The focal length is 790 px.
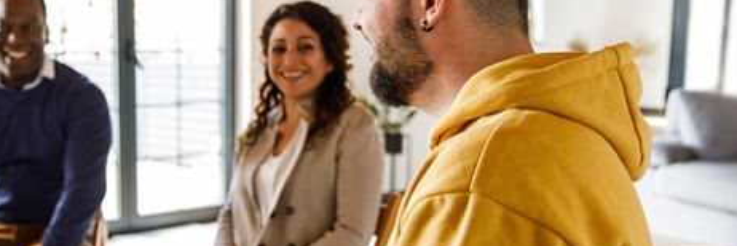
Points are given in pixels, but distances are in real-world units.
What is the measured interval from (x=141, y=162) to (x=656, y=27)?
3.08 meters

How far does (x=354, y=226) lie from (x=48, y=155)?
1013 millimetres

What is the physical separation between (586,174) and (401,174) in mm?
4668

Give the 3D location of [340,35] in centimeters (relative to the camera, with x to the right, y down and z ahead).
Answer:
(-8, -24, 215)

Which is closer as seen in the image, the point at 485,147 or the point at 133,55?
the point at 485,147

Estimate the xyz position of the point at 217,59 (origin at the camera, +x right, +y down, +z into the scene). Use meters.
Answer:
(-0.92, -0.38, 4.72)

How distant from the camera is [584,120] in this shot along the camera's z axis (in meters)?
0.89

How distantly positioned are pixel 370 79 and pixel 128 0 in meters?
3.37

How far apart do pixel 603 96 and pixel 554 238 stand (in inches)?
8.7

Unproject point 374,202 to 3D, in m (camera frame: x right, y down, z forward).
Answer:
(0.01, 0.20, 2.04)

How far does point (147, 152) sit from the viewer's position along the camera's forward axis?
452 centimetres

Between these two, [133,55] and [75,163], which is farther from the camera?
[133,55]

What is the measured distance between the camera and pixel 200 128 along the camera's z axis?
4.71 meters

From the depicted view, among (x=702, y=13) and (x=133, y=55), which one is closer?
(x=702, y=13)

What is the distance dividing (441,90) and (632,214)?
31 centimetres

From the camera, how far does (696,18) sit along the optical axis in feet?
6.29

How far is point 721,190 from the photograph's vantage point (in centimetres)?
428

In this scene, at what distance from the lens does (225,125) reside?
4.79 metres

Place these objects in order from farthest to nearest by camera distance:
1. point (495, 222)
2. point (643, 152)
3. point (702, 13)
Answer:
point (702, 13)
point (643, 152)
point (495, 222)

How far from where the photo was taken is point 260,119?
7.30 ft

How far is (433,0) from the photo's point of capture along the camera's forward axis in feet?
3.46

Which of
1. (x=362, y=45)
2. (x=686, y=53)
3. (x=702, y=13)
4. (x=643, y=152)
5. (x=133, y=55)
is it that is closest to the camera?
(x=643, y=152)

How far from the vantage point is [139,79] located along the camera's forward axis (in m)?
4.39
